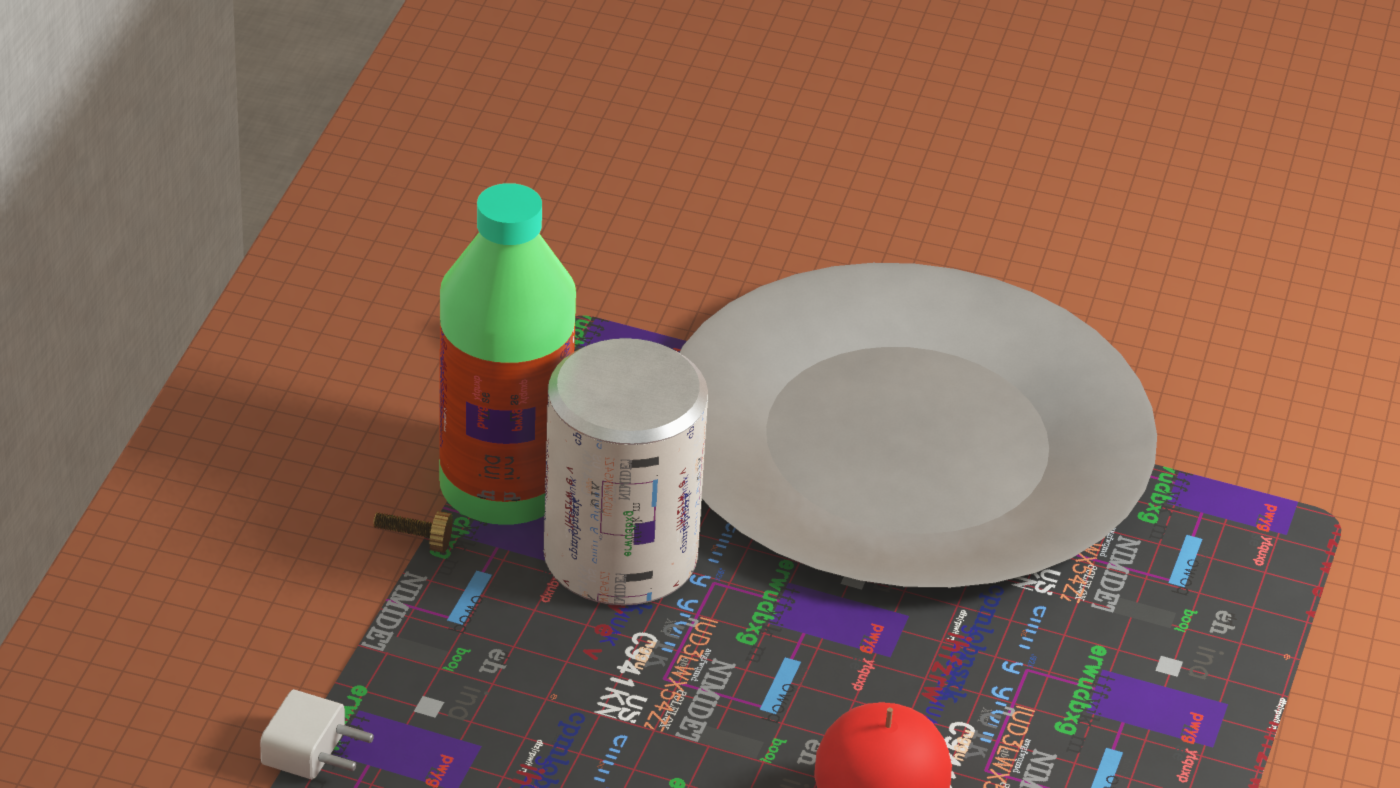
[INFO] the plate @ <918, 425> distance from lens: 1.85 m
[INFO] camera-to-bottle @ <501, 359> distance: 1.72 m
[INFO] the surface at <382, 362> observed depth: 1.88 m
